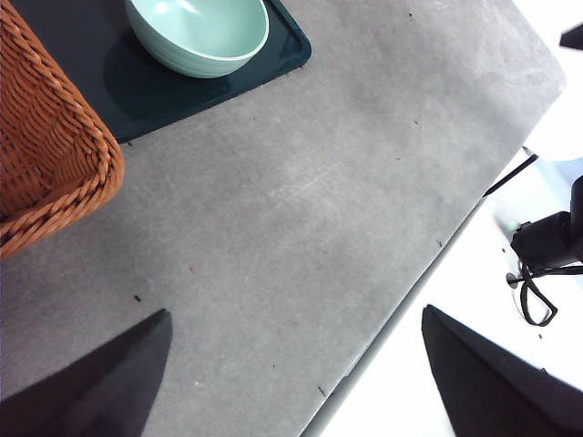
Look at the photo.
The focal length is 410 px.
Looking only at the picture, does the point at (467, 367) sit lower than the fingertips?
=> Yes.
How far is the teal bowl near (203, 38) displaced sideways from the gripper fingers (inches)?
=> 3.6 in left.
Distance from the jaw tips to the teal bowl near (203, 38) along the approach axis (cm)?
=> Around 32.3 cm.
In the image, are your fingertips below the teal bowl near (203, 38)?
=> Yes.
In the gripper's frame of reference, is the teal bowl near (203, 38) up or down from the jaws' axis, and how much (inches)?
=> 3.7 in up.
